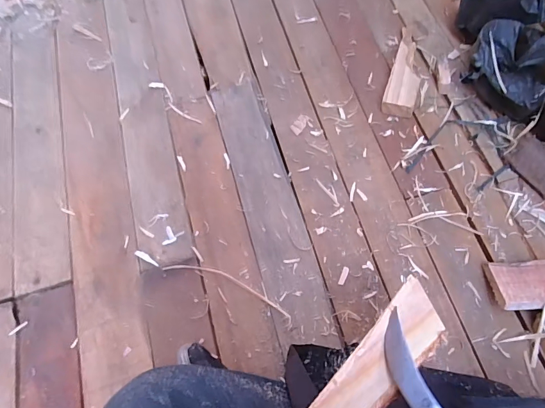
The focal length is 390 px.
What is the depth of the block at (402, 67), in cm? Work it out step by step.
Edge pixels: (409, 30), (387, 114)
Actual size ≈ 17.4 cm
Apparent size = √((409 - 387)² + (114 - 30)²) = 87 px
Distance from the camera = focal length × actual size / apparent size = 390 × 17.4 / 87 = 78.0 cm
